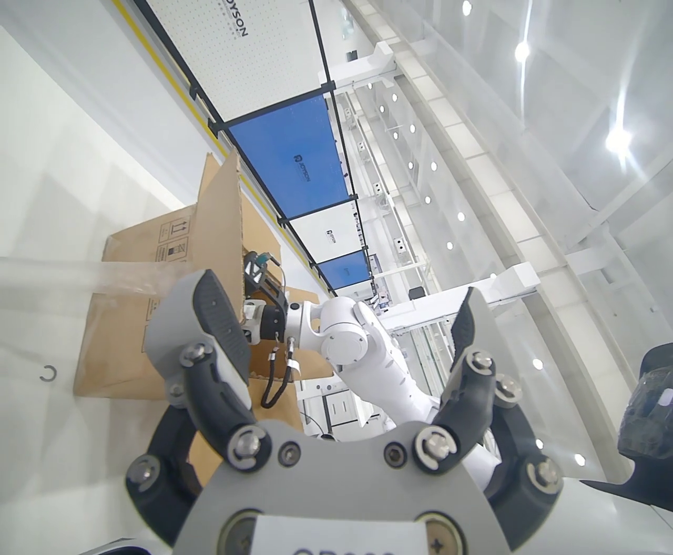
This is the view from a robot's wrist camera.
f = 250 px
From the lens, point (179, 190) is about 1574 millimeters away.
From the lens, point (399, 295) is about 6639 millimeters away.
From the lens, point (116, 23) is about 1281 millimeters away.
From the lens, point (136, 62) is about 1411 millimeters away.
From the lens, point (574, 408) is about 4123 millimeters away.
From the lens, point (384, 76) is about 6023 millimeters away.
